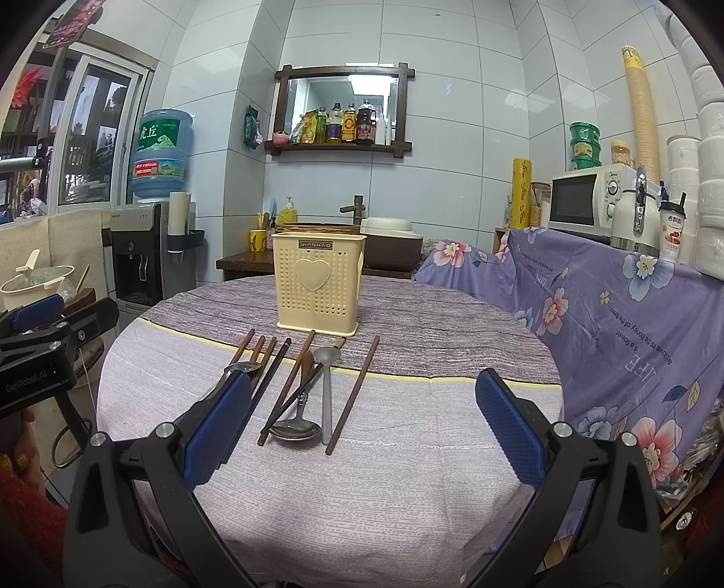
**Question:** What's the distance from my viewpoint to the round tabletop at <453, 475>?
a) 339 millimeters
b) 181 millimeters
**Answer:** b

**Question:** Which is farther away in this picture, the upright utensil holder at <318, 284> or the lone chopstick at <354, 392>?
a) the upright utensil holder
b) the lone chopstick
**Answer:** a

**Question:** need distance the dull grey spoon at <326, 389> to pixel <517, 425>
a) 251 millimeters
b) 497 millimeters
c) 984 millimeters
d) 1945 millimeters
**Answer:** a

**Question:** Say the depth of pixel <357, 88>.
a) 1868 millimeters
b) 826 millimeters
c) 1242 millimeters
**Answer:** c

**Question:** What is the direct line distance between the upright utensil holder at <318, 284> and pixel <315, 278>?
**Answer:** 10 millimeters

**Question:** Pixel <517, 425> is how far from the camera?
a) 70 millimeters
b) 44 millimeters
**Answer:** a

